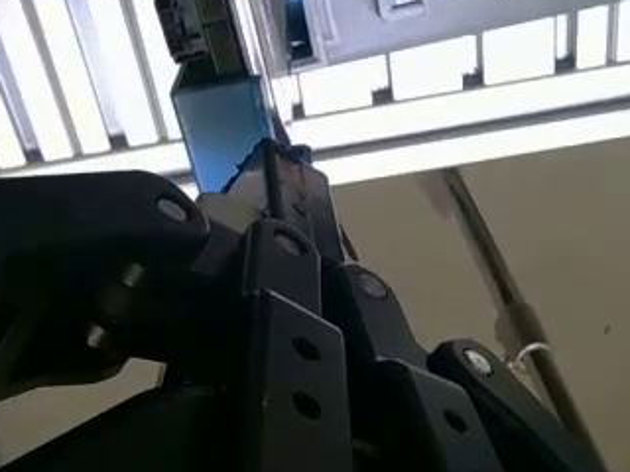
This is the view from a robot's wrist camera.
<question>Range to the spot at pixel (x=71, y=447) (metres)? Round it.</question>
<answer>0.08</answer>
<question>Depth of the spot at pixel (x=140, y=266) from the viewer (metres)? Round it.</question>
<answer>0.10</answer>
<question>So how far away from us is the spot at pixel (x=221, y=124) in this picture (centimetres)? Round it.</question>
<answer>17</answer>
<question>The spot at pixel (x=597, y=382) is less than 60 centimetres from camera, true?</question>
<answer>no</answer>
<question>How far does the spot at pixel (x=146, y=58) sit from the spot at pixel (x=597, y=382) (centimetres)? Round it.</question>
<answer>133</answer>
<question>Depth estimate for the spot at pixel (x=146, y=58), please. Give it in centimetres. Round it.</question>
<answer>33</answer>
